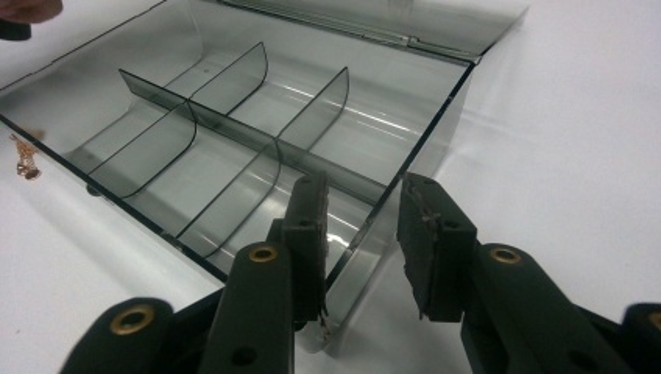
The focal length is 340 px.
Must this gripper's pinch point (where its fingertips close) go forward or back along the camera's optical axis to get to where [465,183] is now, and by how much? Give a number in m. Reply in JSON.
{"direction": "forward", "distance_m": 0.045}

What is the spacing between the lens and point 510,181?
0.513 feet

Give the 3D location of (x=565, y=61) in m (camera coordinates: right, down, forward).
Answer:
(0.146, -0.078, 0.207)

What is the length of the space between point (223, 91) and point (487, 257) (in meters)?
0.167

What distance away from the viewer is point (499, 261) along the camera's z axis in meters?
0.066

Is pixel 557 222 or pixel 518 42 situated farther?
pixel 518 42

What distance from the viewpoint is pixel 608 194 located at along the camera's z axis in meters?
0.148

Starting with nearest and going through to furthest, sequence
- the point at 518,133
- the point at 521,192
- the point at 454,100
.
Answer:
the point at 454,100 < the point at 521,192 < the point at 518,133

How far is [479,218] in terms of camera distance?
0.475 feet

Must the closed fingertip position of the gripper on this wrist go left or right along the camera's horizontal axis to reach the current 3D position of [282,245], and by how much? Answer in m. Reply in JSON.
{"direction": "left", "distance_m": 0.019}

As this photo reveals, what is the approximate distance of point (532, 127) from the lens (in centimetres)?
17.6

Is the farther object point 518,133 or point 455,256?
point 518,133

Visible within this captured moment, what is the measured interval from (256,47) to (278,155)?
78 mm

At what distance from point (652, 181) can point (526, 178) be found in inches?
2.09

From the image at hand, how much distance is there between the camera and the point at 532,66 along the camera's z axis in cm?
20.7

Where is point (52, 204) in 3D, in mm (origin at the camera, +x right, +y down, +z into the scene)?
(-141, 9, 171)

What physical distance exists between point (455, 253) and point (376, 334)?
0.062 meters

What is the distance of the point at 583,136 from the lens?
16.9cm

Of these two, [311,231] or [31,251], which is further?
[31,251]

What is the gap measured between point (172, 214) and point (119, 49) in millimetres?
106

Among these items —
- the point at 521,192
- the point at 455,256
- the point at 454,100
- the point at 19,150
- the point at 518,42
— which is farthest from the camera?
the point at 518,42

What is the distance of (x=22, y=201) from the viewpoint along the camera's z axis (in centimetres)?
17.4

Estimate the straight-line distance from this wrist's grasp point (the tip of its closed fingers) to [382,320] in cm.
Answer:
4.2

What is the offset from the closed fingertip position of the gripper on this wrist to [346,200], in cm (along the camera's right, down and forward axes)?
(-0.1, -0.3, 3.7)

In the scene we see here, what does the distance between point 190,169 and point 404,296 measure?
12.1 centimetres

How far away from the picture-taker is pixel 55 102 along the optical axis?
0.173m

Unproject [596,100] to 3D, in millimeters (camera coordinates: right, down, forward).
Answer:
(147, -48, 185)
